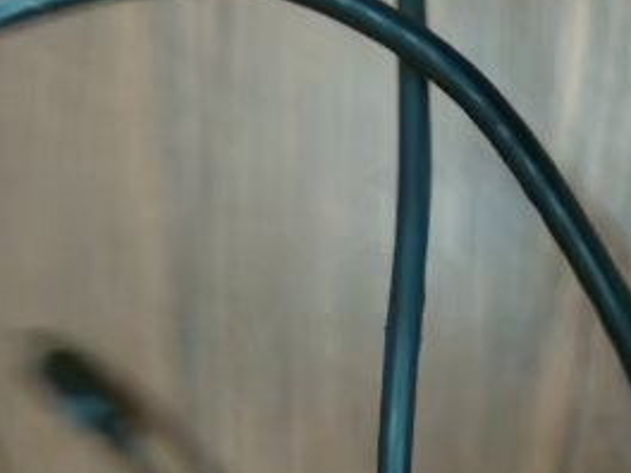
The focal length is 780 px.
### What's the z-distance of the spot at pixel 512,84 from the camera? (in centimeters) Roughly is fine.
19 cm

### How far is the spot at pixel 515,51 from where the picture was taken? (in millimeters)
193 mm

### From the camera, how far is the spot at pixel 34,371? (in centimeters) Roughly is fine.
24 cm

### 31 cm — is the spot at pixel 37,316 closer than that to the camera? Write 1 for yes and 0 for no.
1

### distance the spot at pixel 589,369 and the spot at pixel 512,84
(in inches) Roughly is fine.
3 in

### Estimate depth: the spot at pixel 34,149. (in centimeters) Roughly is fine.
24 cm

